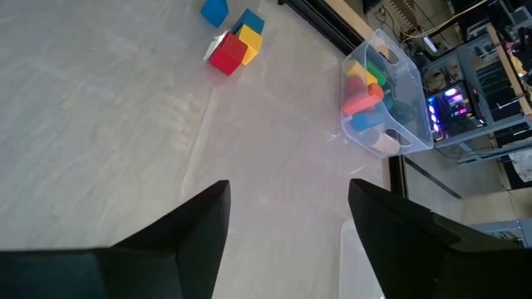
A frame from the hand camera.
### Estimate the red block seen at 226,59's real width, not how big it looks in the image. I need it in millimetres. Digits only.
30

